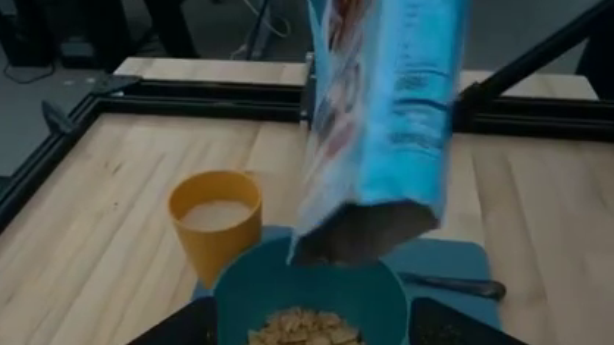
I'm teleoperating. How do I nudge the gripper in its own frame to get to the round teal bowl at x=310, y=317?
1.6 cm to the right / 14.7 cm down / 26.6 cm forward.
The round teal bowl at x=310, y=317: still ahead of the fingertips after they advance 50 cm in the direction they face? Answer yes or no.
No.
